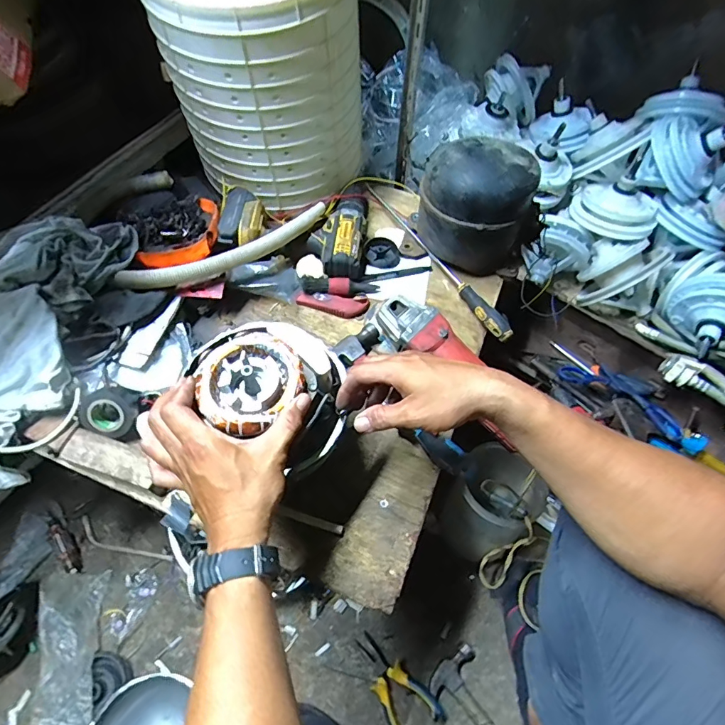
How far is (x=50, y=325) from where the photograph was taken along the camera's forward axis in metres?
0.540

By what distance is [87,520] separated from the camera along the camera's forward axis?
0.822m

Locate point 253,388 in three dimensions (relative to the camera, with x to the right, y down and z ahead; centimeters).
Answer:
(-10.6, 2.5, 43.2)

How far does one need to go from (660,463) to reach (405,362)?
22.3 centimetres

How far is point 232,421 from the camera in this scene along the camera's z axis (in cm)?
39.6

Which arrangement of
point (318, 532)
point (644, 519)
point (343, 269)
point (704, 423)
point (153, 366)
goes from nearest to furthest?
point (644, 519), point (318, 532), point (153, 366), point (343, 269), point (704, 423)

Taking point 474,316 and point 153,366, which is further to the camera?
point 474,316

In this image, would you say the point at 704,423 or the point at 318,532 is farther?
the point at 704,423

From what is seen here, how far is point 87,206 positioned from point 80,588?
626 millimetres

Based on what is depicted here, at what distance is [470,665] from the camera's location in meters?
0.728

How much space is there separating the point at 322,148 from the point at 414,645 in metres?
0.813

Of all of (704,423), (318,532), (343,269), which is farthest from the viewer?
(704,423)

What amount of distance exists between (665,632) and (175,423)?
47.1cm

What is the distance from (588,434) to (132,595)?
2.552 feet

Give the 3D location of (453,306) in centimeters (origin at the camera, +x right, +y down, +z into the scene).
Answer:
(14.1, -8.6, 68.7)

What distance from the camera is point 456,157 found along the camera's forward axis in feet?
1.950

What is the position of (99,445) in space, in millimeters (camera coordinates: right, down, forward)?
(-311, 98, 528)

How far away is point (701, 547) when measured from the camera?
335 mm

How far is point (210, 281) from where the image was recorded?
0.642 m

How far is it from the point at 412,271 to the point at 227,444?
0.445m

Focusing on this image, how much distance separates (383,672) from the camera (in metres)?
0.702

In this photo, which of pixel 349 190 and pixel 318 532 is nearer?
pixel 318 532

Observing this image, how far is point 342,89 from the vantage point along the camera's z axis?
0.660 meters
